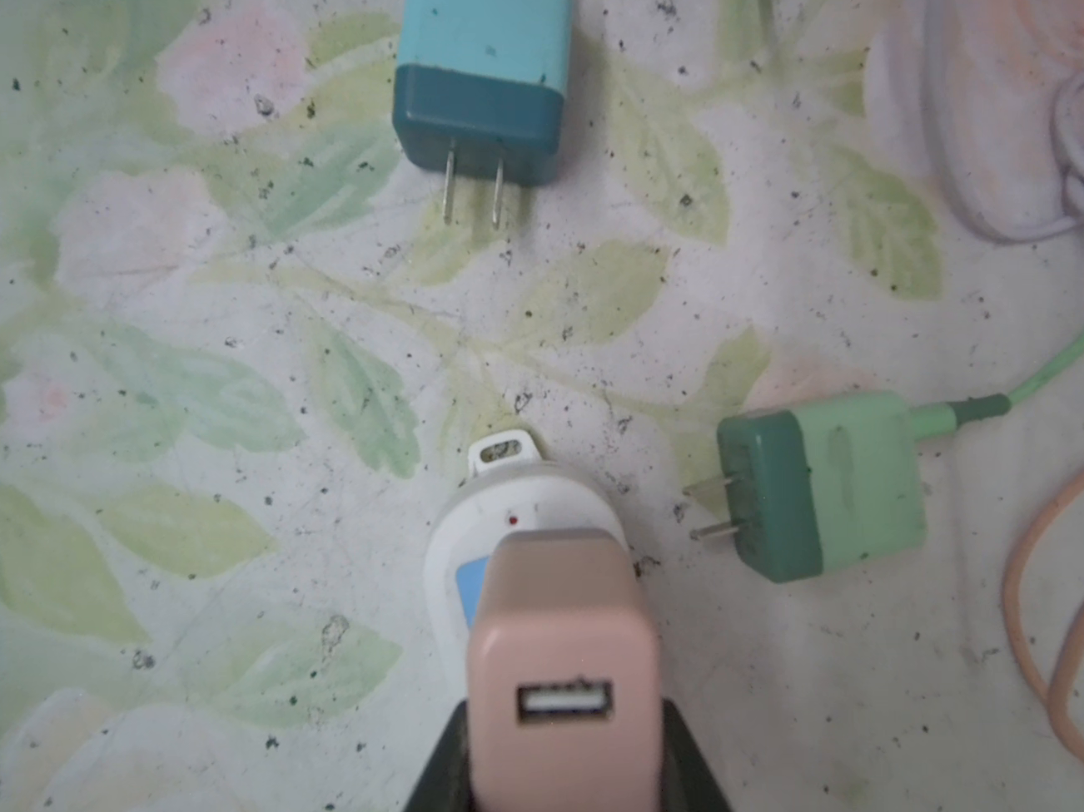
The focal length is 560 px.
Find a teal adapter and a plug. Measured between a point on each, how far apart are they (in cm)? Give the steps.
Teal adapter: at (484, 38), depth: about 13.3 cm
Plug: at (817, 461), depth: about 14.2 cm
Difference across the image: about 12.7 cm
Depth difference = 14.2 - 13.3 = 0.9 cm
Total distance = sqrt(difference across the image^2 + depth difference^2) = sqrt(12.7^2 + 0.9^2) = 12.7 cm
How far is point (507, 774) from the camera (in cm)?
7.1
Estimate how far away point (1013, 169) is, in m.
0.175
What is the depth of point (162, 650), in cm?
15.3
